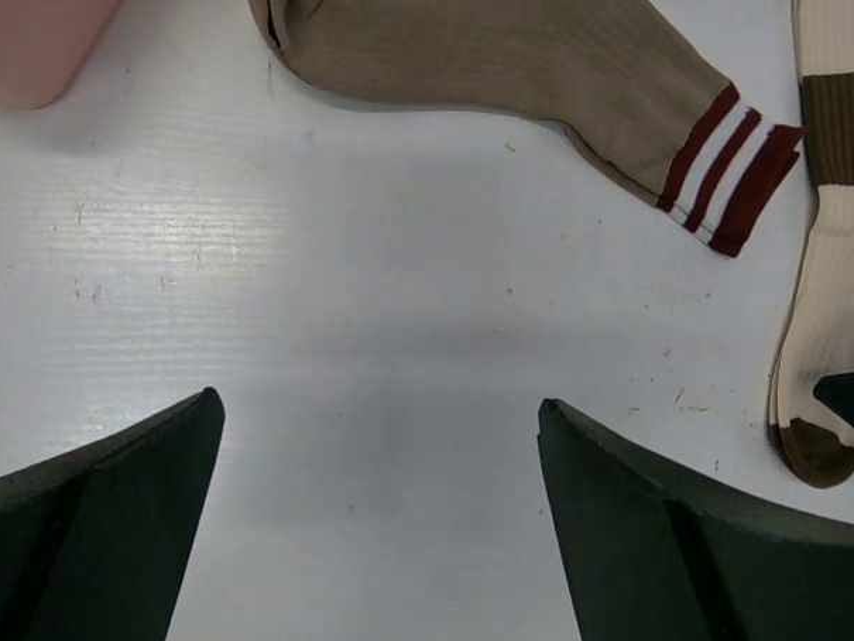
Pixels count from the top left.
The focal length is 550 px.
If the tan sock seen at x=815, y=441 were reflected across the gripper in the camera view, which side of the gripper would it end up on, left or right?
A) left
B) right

A)

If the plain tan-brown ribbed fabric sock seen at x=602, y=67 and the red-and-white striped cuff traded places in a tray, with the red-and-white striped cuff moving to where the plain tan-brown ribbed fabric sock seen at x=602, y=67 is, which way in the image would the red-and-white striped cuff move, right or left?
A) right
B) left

B)

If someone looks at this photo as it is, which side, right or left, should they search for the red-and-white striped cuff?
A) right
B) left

A)

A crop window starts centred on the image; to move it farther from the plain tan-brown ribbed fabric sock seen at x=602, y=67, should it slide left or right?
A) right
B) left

B)

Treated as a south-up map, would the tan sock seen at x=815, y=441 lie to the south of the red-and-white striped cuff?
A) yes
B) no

B)

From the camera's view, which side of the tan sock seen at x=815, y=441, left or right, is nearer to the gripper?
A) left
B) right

A)

